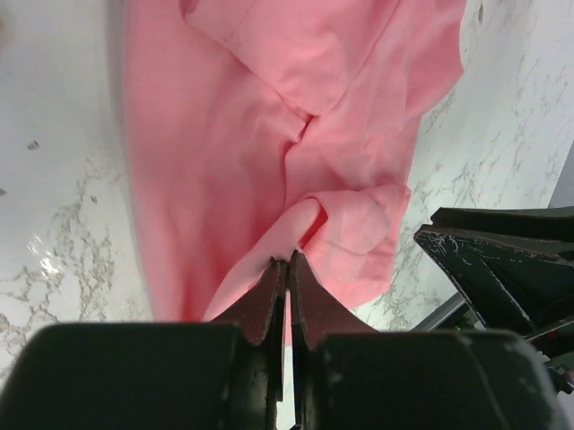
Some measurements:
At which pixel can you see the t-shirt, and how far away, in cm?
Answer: (270, 134), 18.8 cm
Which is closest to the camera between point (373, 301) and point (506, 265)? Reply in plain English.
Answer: point (506, 265)
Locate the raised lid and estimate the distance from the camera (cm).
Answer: I can't tell, because I don't see any raised lid.
